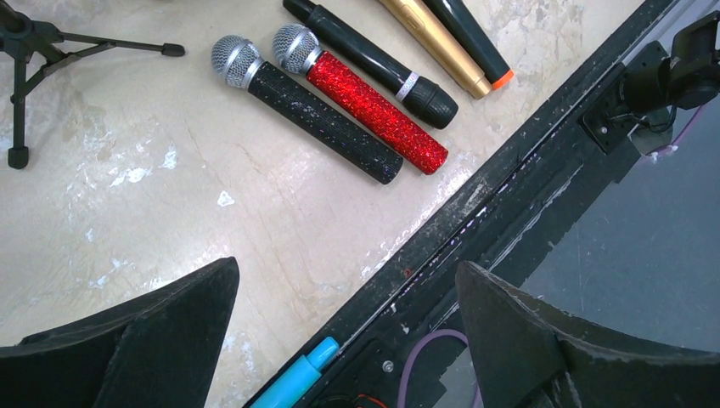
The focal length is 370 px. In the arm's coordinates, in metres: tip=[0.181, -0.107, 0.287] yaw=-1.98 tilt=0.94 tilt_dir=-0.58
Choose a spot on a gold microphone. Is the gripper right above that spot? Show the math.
Gold microphone: at (451, 55)
Spot straight below the gripper: (300, 247)
Error right in the image ≈ 0.176 m
Error up in the image ≈ 0.235 m
Image right, in the arm's axes = (cos(yaw), sin(yaw)) = (cos(-1.98), sin(-1.98)) = (-0.398, -0.917)
Image up, in the arm's axes = (-sin(yaw), cos(yaw)) = (0.917, -0.398)
Move = error right × image right + error up × image up = 0.176 × (-0.398, -0.917) + 0.235 × (0.917, -0.398) = (0.145, -0.255) m
Target = tip + move = (0.181, -0.107) + (0.145, -0.255) = (0.326, -0.362) m
Distance to move = √(0.145² + (-0.255)²) = 0.293 m
Lined up (within 0.02 m)? 0.293 ≥ 0.02, so no
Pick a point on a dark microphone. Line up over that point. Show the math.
Dark microphone: at (241, 67)
Spot straight below the gripper: (300, 247)
Error right in the image ≈ -0.066 m
Error up in the image ≈ 0.181 m
Image right, in the arm's axes = (cos(yaw), sin(yaw)) = (cos(-1.98), sin(-1.98)) = (-0.398, -0.917)
Image up, in the arm's axes = (-sin(yaw), cos(yaw)) = (0.917, -0.398)
Move = error right × image right + error up × image up = -0.066 × (-0.398, -0.917) + 0.181 × (0.917, -0.398) = (0.192, -0.012) m
Target = tip + move = (0.181, -0.107) + (0.192, -0.012) = (0.373, -0.119) m
Distance to move = √(0.192² + (-0.012)²) = 0.192 m
Lined up to begin with (within 0.02 m)? 0.192 ≥ 0.02, so no
